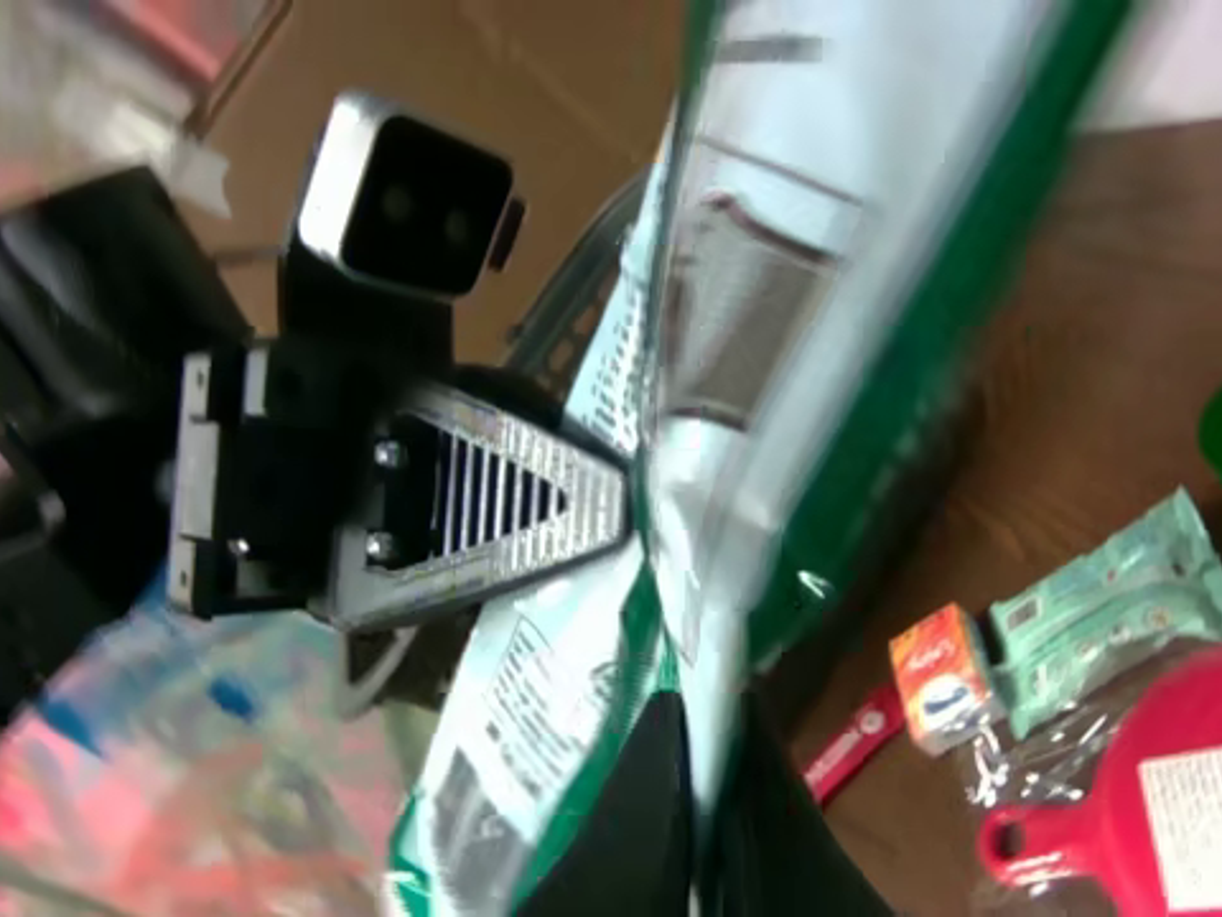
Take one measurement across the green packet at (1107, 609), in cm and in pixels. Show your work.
Physical size ≈ 11.9 cm
Edges: (1004, 657), (1217, 560)
Apparent size = √((1217 - 1004)² + (657 - 560)²) = 234 px
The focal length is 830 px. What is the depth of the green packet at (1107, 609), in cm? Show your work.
Depth = focal length · physical size / apparent size = 830 · 11.9 / 234 = 42.2 cm
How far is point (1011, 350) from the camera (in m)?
0.641
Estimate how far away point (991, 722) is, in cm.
44.6
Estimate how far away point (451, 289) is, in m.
0.222
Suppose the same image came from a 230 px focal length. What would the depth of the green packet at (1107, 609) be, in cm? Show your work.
Depth = focal length · physical size / apparent size = 230 · 11.9 / 234 = 11.7 cm
